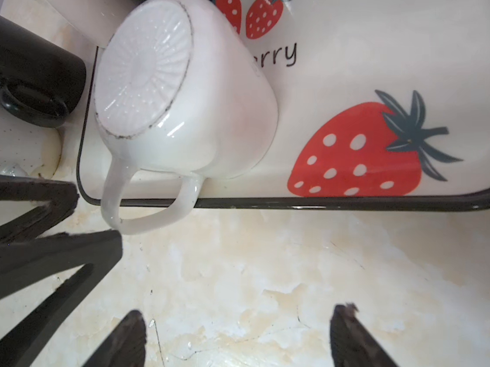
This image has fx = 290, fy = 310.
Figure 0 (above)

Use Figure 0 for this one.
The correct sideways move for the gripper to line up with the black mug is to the left.
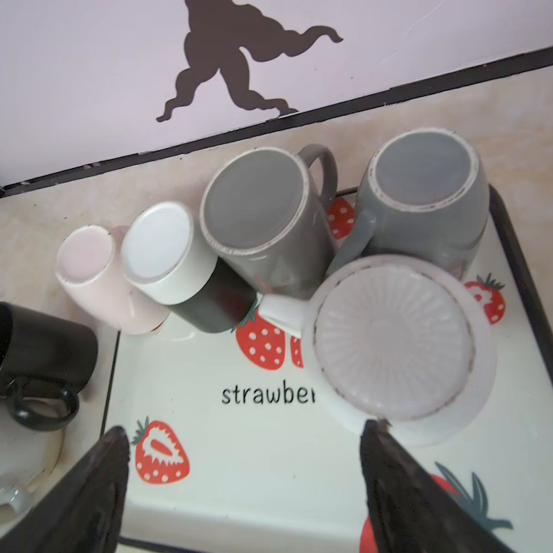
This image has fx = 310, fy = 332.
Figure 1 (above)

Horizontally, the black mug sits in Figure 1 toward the left.
